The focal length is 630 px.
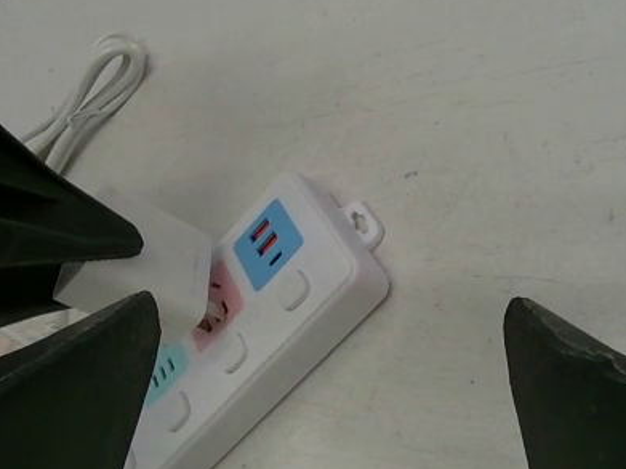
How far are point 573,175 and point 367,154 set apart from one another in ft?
0.353

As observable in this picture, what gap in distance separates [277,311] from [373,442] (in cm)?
6.9

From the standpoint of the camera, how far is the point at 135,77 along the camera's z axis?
48.7 cm

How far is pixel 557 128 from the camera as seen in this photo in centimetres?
25.3

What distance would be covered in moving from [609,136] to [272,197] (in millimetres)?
152

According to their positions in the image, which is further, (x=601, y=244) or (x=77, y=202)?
(x=77, y=202)

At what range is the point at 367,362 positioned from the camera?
275mm

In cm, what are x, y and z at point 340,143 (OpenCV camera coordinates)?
(1.5, -4.8, 33.2)

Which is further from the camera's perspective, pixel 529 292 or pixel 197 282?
pixel 197 282

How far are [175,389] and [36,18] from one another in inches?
21.45

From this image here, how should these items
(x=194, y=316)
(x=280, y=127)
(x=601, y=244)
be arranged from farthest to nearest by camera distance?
(x=280, y=127)
(x=194, y=316)
(x=601, y=244)

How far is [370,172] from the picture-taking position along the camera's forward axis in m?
0.312

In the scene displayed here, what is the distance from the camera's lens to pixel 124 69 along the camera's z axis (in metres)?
0.482

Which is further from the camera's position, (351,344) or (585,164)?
(351,344)

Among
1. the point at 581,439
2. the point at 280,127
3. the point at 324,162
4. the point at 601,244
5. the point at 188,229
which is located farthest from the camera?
the point at 280,127

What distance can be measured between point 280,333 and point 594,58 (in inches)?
6.94

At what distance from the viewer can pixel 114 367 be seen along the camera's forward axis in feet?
0.422

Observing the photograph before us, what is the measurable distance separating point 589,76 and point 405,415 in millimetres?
160

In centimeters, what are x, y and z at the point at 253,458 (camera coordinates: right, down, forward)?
(-2.8, 10.6, 29.8)

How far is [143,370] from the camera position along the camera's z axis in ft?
0.474

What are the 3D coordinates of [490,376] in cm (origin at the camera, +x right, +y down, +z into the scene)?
(6.8, 5.5, 23.6)

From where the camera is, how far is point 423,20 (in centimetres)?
32.4

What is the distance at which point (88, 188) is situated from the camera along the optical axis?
488mm
